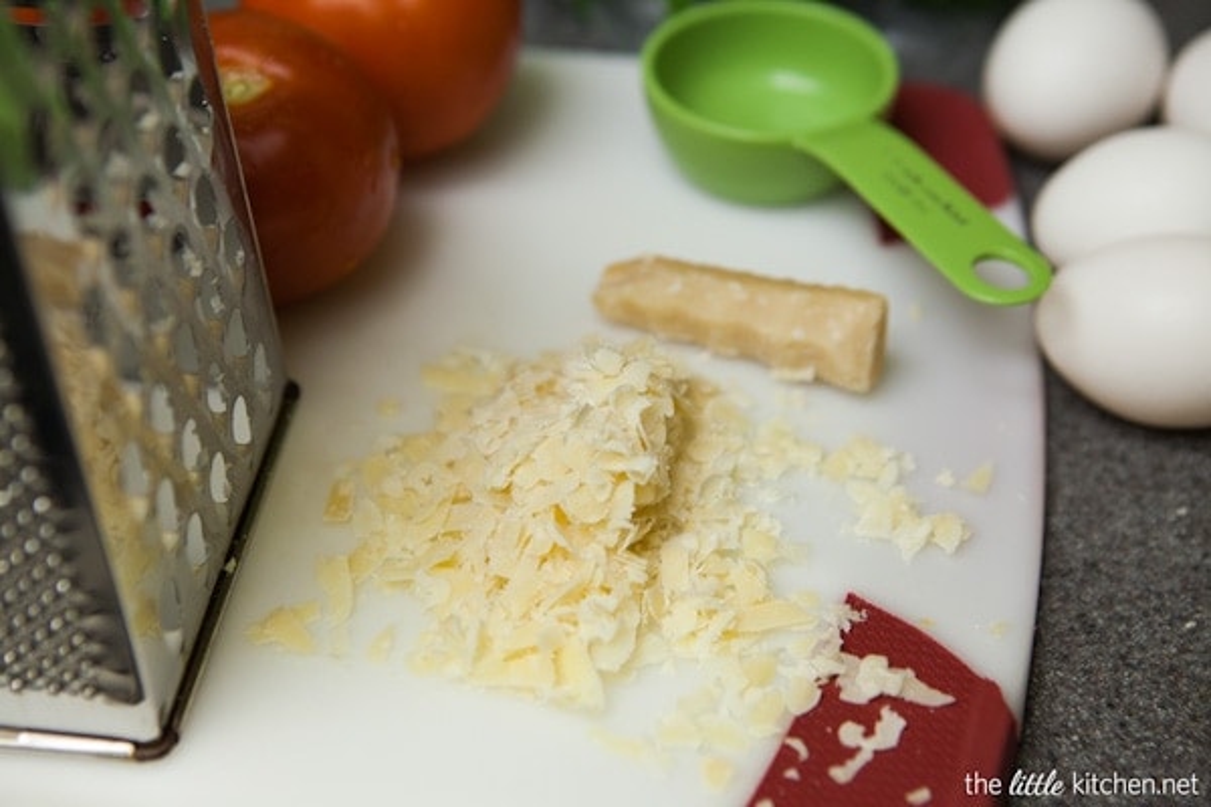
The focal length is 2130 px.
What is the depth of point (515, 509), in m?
0.453
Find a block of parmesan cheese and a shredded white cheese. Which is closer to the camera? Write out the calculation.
Block of parmesan cheese: pixel (753, 317), depth: about 50.1 cm
Shredded white cheese: pixel (608, 541), depth: about 44.5 cm
Compare the depths: 44.5 < 50.1
Closer to the camera: shredded white cheese
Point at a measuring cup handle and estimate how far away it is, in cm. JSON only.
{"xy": [933, 212], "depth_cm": 51.6}
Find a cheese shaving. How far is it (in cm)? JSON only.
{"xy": [885, 682], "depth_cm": 43.7}
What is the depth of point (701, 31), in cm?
58.4
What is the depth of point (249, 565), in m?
0.464
